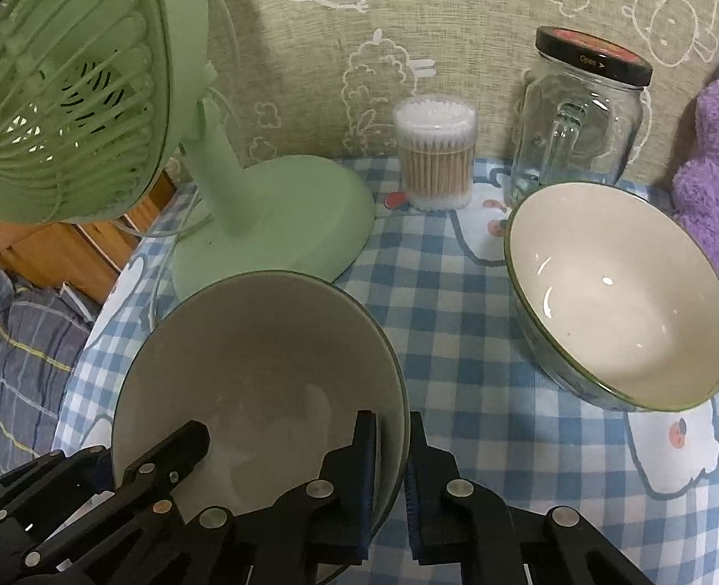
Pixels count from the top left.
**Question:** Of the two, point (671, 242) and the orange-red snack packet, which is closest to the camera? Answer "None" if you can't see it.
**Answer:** None

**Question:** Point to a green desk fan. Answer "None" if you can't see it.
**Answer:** (257, 222)

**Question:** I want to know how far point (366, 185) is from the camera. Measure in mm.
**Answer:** Approximately 277 millimeters.

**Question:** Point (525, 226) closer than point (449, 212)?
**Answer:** yes

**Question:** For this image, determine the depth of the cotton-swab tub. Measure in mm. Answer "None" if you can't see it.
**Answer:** Approximately 207 millimeters.

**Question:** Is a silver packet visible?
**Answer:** no

